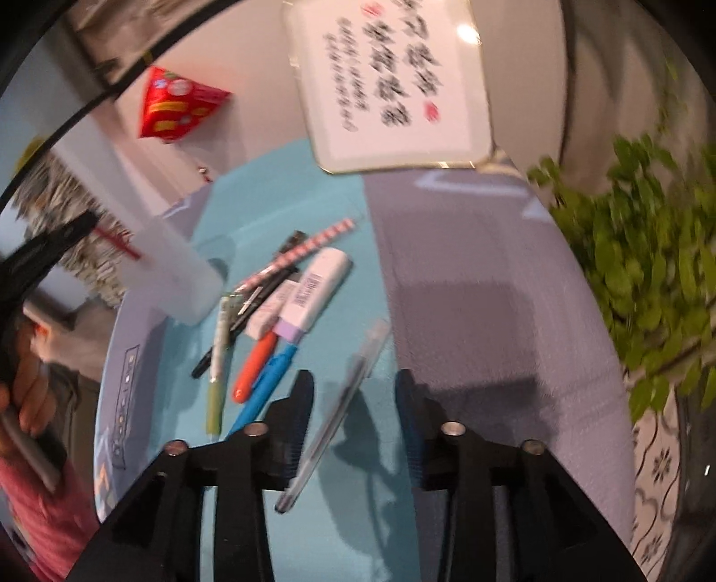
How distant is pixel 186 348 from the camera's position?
240mm

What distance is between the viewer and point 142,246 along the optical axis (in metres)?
0.173

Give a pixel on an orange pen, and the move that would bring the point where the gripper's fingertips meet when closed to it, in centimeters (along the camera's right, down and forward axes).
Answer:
[256,368], offset (-7.4, 1.0, 6.1)

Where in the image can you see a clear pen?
(345,399)

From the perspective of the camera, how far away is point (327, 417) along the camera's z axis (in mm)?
167

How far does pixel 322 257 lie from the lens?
0.209 meters

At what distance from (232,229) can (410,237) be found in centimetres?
22.2

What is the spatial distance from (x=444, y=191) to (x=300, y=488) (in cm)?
26.4

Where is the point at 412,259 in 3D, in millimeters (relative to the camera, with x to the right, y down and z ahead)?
(43, -35, 205)

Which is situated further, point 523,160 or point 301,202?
point 523,160

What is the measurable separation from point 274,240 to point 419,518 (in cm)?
26.7

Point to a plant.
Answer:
(636, 251)

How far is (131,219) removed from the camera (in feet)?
2.016

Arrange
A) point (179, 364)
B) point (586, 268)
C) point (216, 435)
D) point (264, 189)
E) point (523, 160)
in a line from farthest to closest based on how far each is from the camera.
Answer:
point (523, 160) → point (586, 268) → point (264, 189) → point (179, 364) → point (216, 435)

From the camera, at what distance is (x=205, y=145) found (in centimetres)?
53.0

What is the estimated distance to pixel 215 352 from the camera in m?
0.203

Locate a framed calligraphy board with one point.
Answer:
(394,81)

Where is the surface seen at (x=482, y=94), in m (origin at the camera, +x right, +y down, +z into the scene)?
(0.118, -0.197, 0.180)

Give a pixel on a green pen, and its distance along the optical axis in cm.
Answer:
[216,358], 20.2 cm

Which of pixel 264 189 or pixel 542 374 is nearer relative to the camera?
pixel 542 374

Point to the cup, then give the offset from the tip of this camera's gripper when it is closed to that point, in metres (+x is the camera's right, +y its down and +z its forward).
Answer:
[179, 273], offset (-0.158, -0.065, 0.079)

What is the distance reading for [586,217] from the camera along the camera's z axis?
0.345 m

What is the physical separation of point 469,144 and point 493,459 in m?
0.263
